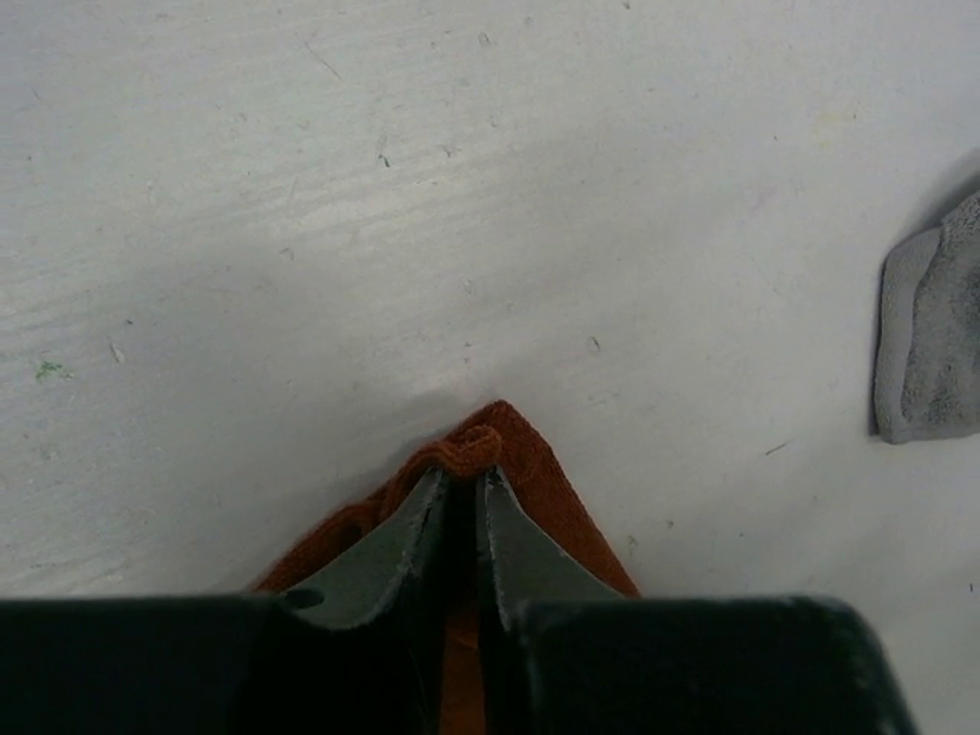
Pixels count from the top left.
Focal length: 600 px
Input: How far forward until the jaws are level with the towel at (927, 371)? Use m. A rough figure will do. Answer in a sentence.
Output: The forward offset of the towel at (927, 371) from the gripper's fingertips along the tool axis is 0.07m.
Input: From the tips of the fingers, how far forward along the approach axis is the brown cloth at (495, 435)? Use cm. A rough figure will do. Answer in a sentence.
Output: The remaining forward travel before the fingers are even with the brown cloth at (495, 435) is 1cm.
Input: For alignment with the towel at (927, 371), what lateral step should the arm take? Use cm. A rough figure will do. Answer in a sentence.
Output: In the left-right direction, the towel at (927, 371) is displaced from the claw by 17cm right.
